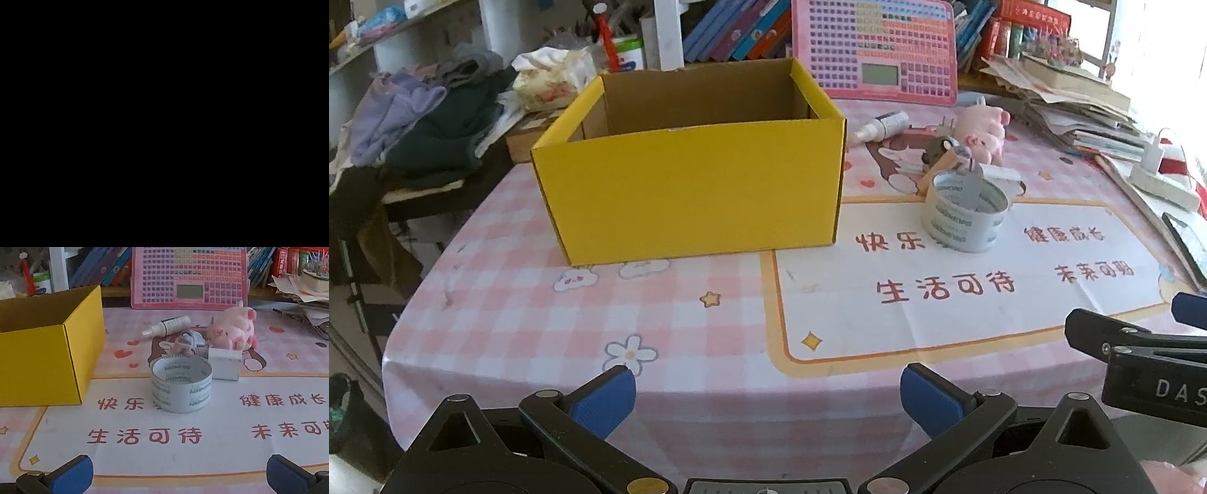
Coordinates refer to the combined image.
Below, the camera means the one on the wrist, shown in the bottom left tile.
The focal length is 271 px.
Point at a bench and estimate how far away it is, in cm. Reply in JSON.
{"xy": [260, 452], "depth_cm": 29.5}
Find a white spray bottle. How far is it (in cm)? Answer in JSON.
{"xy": [168, 325], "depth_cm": 53.8}
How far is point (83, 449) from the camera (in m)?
0.297
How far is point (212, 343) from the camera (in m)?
0.472
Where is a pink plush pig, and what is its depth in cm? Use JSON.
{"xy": [233, 329], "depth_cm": 45.7}
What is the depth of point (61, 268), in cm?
66.7
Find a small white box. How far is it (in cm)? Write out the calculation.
Position in the image: (224, 363)
Edges: (208, 362), (240, 365)
Span in pixels = √((240 − 208)² + (365 − 362)²) = 32 px
Physical span ≈ 5.0 cm
Distance from the camera = focal length × physical span / span in pixels = 271 × 5.0 / 32 = 42.3 cm
